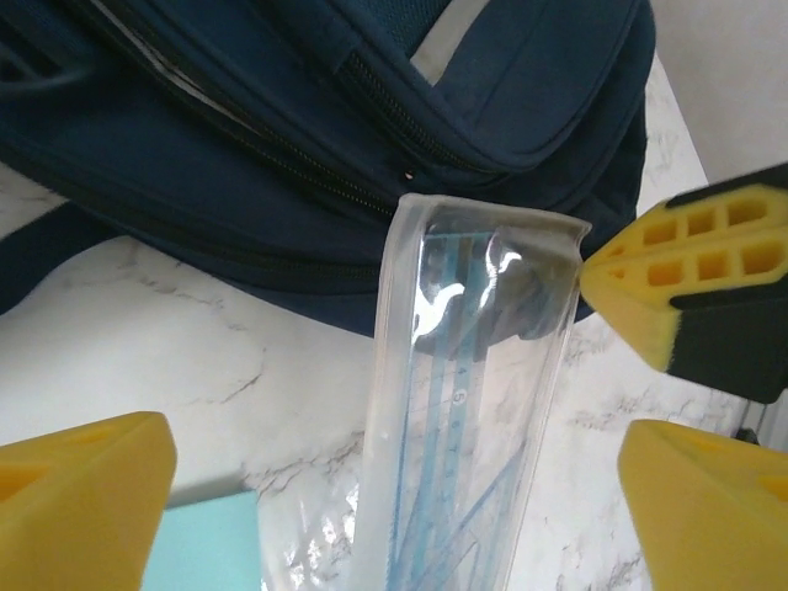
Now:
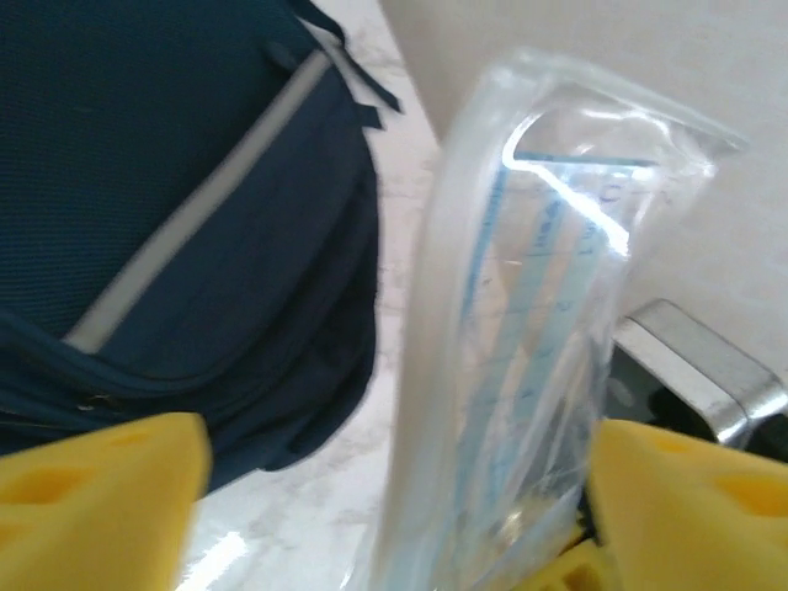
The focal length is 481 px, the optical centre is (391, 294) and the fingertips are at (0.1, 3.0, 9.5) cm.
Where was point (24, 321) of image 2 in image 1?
[374, 23]
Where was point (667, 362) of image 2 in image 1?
out of view
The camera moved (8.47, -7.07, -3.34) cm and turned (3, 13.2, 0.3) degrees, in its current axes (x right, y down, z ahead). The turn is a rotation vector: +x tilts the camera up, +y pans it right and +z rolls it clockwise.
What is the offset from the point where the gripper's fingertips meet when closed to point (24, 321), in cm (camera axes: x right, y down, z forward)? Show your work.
Same point in image 1: (374, 23)
Lens distortion: small
With the camera's turn undone = (374, 23) rotated by (-3, -13.2, -0.3) degrees = (261, 47)
Disparity in y = 47 - 321 = -274 px
Pixels from centre = 47 - 294 = -247 px
Depth = (focal length * move down - pixels from centre * move ahead) / disparity = (481 * (-7.07) - (-247) * (-3.34)) / (-274) = (-3400.67 - 824.98) / (-274) = -4225.65 / (-274) = 15.4 cm
Right of the camera ~ -11.9 cm
Down from the camera ~ 0.9 cm
Offset = (right, down, depth) - fingertips = (-11.9, 0.9, 15.4) - (0.1, 3.0, 9.5) = (-12.0, -2.1, 5.9) cm
Would the fingertips close on that exact spot? no
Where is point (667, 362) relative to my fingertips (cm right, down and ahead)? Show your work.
Same point in image 1: out of view, so can't triangulate
Depth by eye ~ 12.9 cm
Right of the camera = (x - centre x) * depth / focal length = (667 - 391) * 12.9 / 481 = 7.4 cm
Down from the camera = (y - centre y) * depth / focal length = (362 - 294) * 12.9 / 481 = 1.8 cm
Offset = (right, down, depth) - fingertips = (7.4, 1.8, 12.9) - (0.1, 3.0, 9.5) = (7.3, -1.2, 3.4) cm
Would the fingertips close on that exact spot? no
